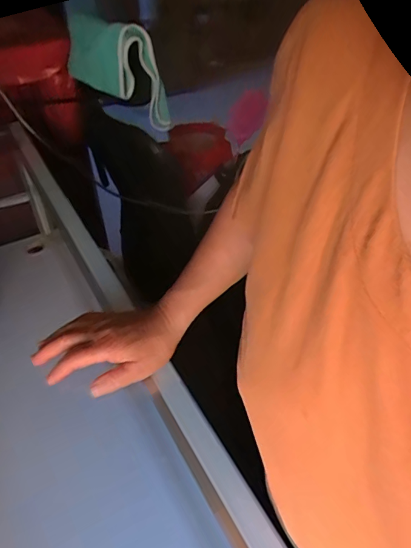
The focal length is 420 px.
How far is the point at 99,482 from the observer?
880mm

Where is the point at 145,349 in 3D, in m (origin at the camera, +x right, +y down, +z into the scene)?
(-0.062, 0.078, 0.438)

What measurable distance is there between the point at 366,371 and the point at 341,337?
0.022 m

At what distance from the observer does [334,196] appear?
240 millimetres

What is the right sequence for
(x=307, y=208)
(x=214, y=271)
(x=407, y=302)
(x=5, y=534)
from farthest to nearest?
(x=5, y=534), (x=214, y=271), (x=307, y=208), (x=407, y=302)

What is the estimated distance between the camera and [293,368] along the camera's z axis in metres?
0.271

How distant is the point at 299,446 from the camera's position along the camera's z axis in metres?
0.286

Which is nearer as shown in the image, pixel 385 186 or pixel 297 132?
pixel 385 186

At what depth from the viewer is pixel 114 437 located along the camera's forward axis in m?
0.919

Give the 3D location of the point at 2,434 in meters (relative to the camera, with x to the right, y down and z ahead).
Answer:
(-0.408, 0.323, 0.849)

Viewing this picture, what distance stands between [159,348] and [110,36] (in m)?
0.724

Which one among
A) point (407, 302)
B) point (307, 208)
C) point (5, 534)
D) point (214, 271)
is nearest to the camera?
point (407, 302)

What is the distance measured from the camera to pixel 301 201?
0.263 m

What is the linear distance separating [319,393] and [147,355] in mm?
227

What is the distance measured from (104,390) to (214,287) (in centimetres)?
15.8

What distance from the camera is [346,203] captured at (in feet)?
0.762

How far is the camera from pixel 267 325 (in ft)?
0.973

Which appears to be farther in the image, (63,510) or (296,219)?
(63,510)

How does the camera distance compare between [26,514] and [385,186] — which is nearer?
[385,186]

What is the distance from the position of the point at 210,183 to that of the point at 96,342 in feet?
2.603

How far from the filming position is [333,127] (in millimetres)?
240

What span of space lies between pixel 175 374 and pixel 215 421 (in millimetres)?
84

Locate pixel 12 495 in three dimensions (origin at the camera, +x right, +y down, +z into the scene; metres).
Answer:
(-0.372, 0.427, 0.814)
